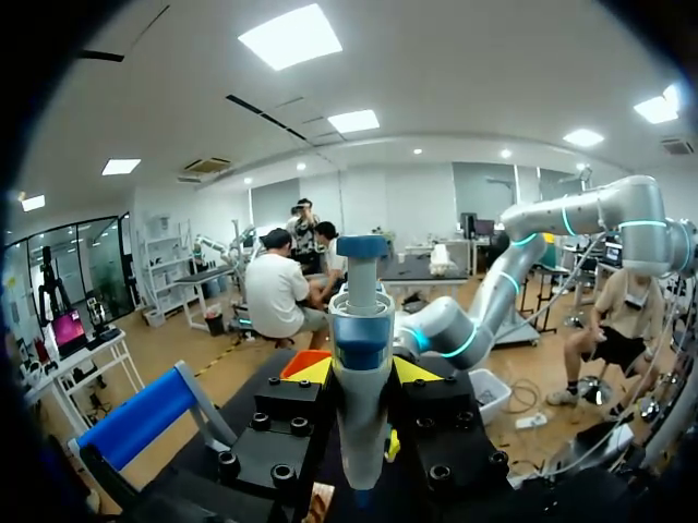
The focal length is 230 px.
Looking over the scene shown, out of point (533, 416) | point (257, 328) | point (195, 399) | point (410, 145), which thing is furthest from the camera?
point (410, 145)

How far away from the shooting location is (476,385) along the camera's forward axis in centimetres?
124.8

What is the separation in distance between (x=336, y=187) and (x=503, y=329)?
450.5cm

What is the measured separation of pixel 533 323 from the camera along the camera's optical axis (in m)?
2.036

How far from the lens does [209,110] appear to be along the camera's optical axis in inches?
61.72

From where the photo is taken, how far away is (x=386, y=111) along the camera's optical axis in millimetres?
2384

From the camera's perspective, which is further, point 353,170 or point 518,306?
point 353,170

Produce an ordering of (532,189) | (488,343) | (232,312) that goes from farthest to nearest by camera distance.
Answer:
(532,189) → (232,312) → (488,343)

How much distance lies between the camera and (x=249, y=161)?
11.829ft

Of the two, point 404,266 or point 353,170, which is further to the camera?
point 353,170

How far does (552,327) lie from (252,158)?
17.052 ft

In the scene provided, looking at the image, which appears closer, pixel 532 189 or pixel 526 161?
pixel 526 161

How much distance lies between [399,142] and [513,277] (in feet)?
11.700

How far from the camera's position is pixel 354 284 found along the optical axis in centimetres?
8.4

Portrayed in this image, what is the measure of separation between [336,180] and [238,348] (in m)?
4.180

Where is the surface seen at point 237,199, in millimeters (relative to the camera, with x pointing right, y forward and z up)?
(-3335, 5421, 1979)

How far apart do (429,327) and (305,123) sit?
10.078ft

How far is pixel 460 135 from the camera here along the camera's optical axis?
294.8cm

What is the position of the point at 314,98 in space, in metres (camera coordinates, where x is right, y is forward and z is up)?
(-0.487, 1.917, 1.859)

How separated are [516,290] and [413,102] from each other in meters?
2.623

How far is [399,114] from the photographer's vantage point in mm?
2472

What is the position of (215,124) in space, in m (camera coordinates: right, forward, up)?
(-1.709, 1.909, 1.750)

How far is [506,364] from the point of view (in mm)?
1593
